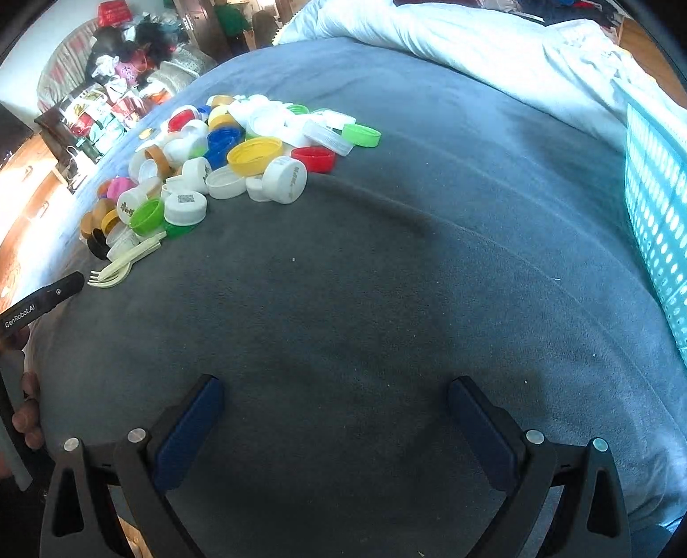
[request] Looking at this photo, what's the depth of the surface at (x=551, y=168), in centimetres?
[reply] 17.5 centimetres.
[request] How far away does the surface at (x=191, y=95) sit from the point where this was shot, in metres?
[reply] 0.520 metres.
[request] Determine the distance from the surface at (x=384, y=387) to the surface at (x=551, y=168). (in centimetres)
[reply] 23.3 centimetres.
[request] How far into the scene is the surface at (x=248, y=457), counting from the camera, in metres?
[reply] 0.084 metres.
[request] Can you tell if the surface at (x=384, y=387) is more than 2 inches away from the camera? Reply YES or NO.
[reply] YES.
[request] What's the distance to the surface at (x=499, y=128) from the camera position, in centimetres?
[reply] 21.7 centimetres.
